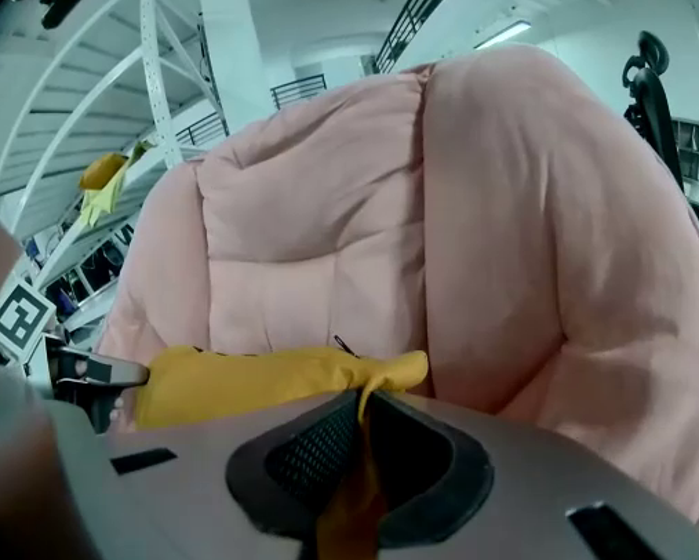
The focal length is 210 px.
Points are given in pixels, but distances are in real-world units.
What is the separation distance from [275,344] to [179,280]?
0.203 m

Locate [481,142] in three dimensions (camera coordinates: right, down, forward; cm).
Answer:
(9.3, -10.1, 12.0)

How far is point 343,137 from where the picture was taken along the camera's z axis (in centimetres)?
21.4

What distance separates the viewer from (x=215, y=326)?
0.307m

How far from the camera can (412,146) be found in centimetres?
20.4

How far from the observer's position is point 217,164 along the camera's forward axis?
281mm

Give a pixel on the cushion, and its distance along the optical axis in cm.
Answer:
(319, 294), 25.6 cm

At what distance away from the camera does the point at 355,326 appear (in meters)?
0.221

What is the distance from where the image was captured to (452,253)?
15.3cm

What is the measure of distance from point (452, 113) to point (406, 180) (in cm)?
8.2

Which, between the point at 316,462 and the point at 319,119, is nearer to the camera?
the point at 316,462

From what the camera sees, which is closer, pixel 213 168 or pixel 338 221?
pixel 338 221

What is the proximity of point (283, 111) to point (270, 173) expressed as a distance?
9.9 cm

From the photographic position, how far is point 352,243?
9.34 inches

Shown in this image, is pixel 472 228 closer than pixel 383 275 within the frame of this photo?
Yes

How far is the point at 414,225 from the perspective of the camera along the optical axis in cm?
20.9

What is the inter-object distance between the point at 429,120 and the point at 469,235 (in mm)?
137

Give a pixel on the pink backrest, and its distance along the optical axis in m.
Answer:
(324, 217), 0.241 m

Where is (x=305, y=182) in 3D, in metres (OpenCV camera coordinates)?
(-0.053, -0.115, 0.235)
